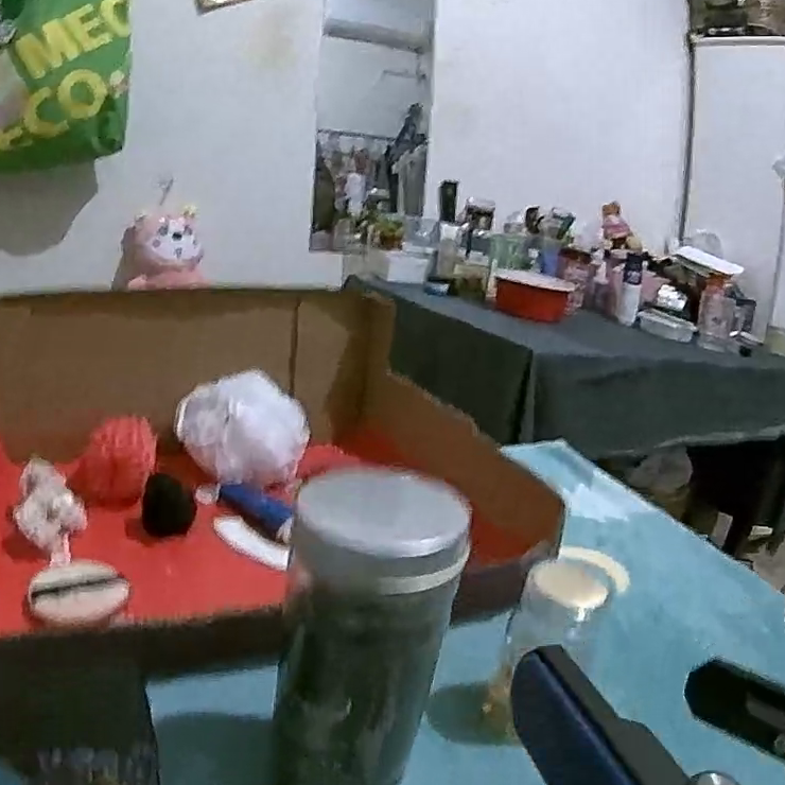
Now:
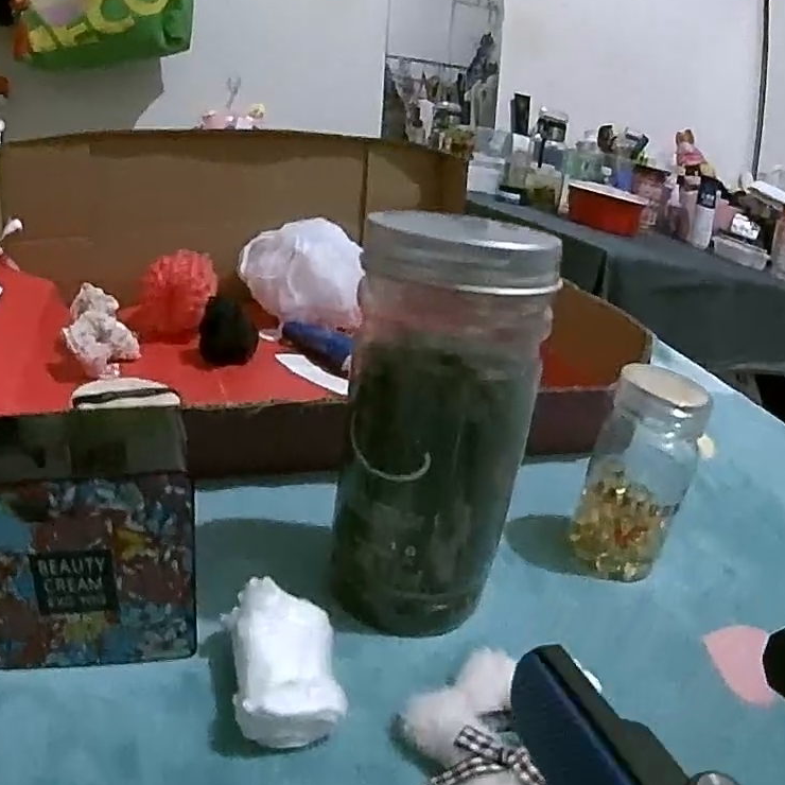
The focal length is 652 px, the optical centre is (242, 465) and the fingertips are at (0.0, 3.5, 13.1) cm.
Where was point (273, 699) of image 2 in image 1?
out of view
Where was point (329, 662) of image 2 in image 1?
out of view
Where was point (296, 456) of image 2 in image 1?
[238, 644]
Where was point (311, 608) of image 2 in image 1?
out of view
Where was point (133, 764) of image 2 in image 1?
out of view
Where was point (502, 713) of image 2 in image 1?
out of view
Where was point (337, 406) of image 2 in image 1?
[273, 614]
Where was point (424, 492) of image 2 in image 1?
[348, 725]
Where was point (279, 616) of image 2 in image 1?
out of view
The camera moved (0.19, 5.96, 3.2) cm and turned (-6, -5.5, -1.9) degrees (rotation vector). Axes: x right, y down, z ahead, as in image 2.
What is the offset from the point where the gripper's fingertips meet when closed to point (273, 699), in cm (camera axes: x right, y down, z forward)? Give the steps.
Match in image 1: out of view, so can't triangulate
Depth by eye ~ 15.7 cm
Right of the camera ~ 0.8 cm
Down from the camera ~ 5.9 cm
From the fingertips = (right, down, depth) - fingertips = (0.8, 5.9, 15.7) - (0.0, 3.5, 13.1) = (0.8, 2.4, 2.6) cm
Would closing now pinch that exact spot? no
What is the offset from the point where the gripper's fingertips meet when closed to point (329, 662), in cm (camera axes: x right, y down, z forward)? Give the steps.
Match in image 1: out of view, so can't triangulate
Depth by eye ~ 17.5 cm
Right of the camera ~ 2.4 cm
Down from the camera ~ 5.5 cm
From the fingertips = (right, down, depth) - fingertips = (2.4, 5.5, 17.5) - (0.0, 3.5, 13.1) = (2.4, 2.0, 4.4) cm
Would closing now pinch that exact spot? no
